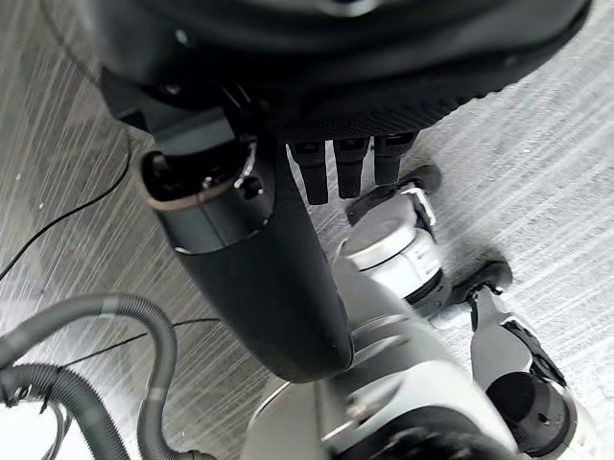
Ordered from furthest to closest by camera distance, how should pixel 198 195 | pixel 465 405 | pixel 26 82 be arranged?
pixel 26 82 > pixel 465 405 > pixel 198 195

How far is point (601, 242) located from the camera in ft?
1.730

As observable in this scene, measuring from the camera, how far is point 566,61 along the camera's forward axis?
0.451 metres

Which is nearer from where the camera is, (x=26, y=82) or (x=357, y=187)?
(x=357, y=187)

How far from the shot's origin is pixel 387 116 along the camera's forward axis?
0.066 m

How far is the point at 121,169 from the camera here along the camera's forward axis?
28.91 inches

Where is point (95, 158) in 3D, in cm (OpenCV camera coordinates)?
(-54.3, -21.1, 74.5)

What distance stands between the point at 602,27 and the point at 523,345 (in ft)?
1.624

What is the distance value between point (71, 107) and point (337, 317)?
920 mm

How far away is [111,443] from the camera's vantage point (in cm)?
49.6

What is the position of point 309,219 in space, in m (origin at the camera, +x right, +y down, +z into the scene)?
(0.001, -0.006, 0.080)

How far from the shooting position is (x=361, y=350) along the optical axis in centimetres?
14.8

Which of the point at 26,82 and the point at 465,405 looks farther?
the point at 26,82

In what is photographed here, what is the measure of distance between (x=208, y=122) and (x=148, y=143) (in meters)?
0.758

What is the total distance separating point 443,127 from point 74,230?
1049mm

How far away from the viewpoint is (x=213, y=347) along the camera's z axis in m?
0.891

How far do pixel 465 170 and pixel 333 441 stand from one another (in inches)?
21.99

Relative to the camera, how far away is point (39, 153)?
0.797 m

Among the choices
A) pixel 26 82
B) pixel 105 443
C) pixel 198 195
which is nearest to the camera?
pixel 198 195

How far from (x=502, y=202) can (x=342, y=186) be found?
0.514m

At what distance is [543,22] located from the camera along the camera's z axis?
4.7 centimetres

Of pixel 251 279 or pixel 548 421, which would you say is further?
pixel 548 421

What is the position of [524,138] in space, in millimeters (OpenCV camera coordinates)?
(380, -178, 503)
